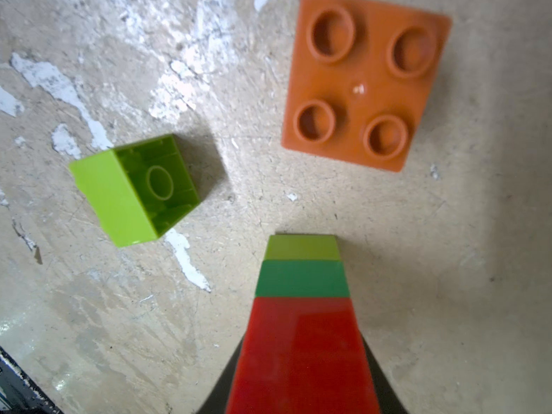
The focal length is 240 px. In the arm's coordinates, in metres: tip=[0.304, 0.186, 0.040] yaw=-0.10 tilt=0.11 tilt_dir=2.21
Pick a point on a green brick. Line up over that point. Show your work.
Green brick: at (287, 278)
Spot straight below the gripper: (305, 281)
Offset right in the picture ~ -0.005 m
Offset up in the picture ~ 0.028 m
Picture right, in the arm's axes = (cos(yaw), sin(yaw)) = (cos(-0.10), sin(-0.10)) = (0.995, -0.100)
Picture up, in the arm's axes = (-sin(yaw), cos(yaw)) = (0.100, 0.995)
Move = offset right * picture right + offset up * picture up = -0.005 * (0.995, -0.100) + 0.028 * (0.100, 0.995) = (-0.002, 0.028) m
Goal = tip + move = (0.304, 0.186) + (-0.002, 0.028) = (0.302, 0.214) m
Length of the move = sqrt((-0.002)**2 + 0.028**2) = 0.028 m
Lined up before moving (within 0.02 m)? 0.028 >= 0.02, so no
